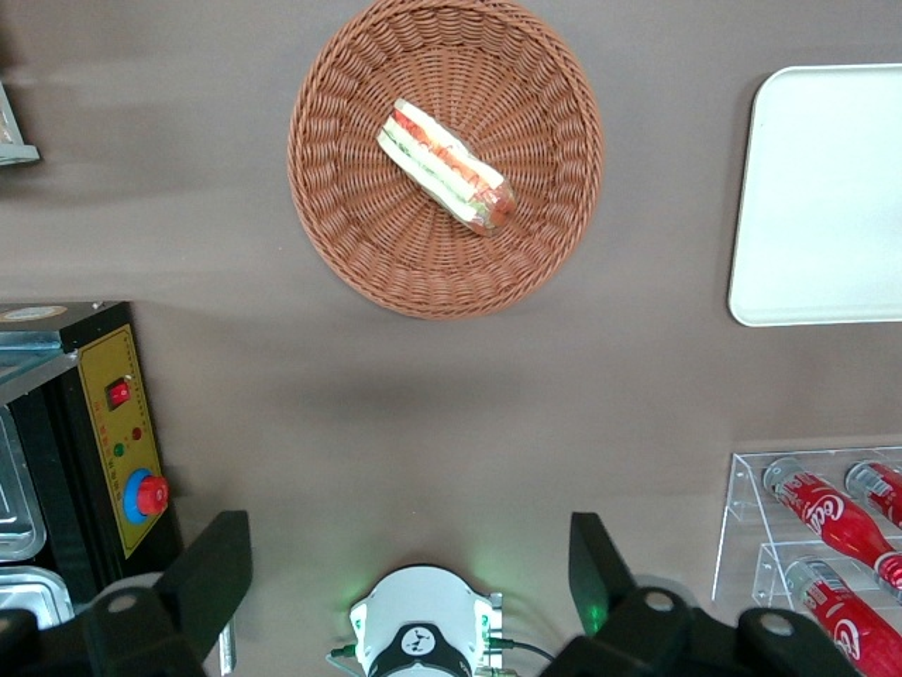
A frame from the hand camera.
please estimate depth for the cream tray seen at (825, 198)
(Unit: inches) Answer: The camera is 22.8 inches from the cream tray seen at (825, 198).
check: width of the sandwich seen at (443, 165) < 4 inches? Answer: Yes.
Tell me the distance between the red button seen at (120, 395) and the round reddish-brown wicker basket seen at (368, 240). (Unit: inches) Answer: Straight line: 11.9 inches.
Which one is farther, camera-wise: the round reddish-brown wicker basket seen at (368, 240) or the sandwich seen at (443, 165)? Answer: the round reddish-brown wicker basket
